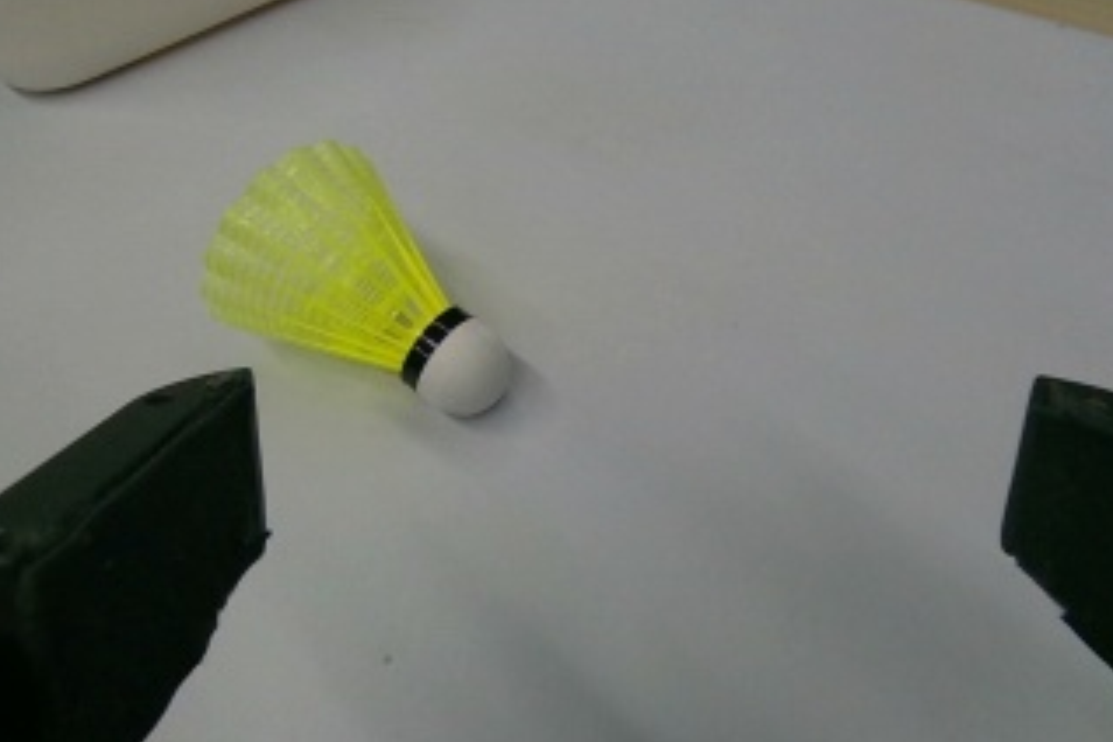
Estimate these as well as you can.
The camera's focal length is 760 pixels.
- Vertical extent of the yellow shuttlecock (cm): 5.4
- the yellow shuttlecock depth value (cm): 20.2
